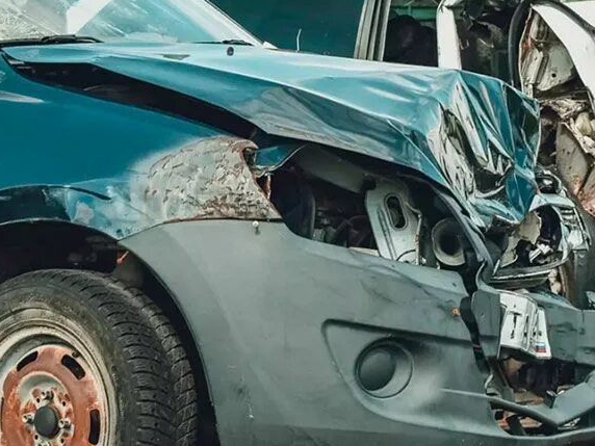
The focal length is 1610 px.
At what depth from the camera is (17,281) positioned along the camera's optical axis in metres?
4.10

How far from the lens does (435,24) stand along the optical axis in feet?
22.8

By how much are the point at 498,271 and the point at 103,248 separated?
3.44 ft

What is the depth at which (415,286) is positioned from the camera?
3.93 meters

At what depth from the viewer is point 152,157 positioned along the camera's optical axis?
12.8 feet

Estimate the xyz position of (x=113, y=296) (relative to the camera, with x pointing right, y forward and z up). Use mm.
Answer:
(-451, 3968, -181)

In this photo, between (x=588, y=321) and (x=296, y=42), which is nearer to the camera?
(x=588, y=321)

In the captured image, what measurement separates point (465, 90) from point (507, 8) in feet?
8.19

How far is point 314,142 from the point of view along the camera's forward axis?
3.96 metres

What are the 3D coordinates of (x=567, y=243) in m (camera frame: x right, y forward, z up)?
(0.80, 4.77, -0.06)

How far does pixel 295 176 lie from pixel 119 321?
0.57m

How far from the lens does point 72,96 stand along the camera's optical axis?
4.08 metres

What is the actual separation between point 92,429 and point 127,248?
47 cm

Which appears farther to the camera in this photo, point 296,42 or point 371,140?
point 296,42

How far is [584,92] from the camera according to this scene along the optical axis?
6.43 meters

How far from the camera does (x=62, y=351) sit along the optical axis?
13.3 ft

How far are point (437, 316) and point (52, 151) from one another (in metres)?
1.04

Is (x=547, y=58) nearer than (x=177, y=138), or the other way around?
(x=177, y=138)

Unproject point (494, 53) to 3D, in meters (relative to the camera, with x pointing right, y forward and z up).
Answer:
(0.85, 6.91, 0.73)

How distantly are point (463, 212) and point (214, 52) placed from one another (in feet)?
3.06

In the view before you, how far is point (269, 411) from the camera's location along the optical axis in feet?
12.7
